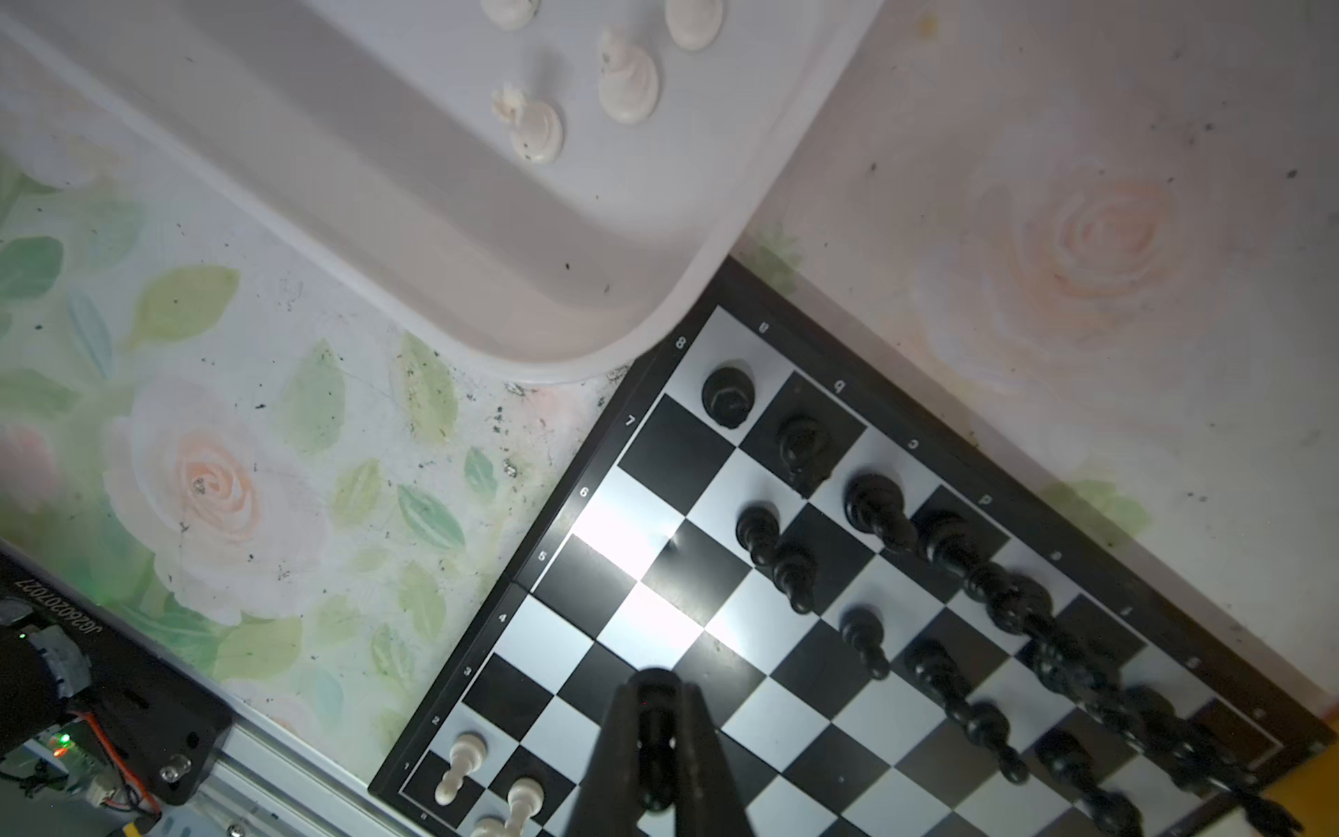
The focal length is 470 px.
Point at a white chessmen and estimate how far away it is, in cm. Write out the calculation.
Location: (630, 77)
Edges: (600, 75), (657, 77)
Size in the image = √((657 - 600)² + (77 - 75)²) = 57 px
Actual size ≈ 1.9 cm
Distance = focal length × actual size / size in the image = 470 × 1.9 / 57 = 15.7 cm
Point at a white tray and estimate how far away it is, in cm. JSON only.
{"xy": [323, 106], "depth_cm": 16.9}
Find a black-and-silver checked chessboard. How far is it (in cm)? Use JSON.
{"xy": [630, 585], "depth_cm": 18.5}
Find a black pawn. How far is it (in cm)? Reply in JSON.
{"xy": [862, 629], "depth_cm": 17.1}
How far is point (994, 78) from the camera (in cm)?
14.8
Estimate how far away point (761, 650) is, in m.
0.185
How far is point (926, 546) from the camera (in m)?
0.165
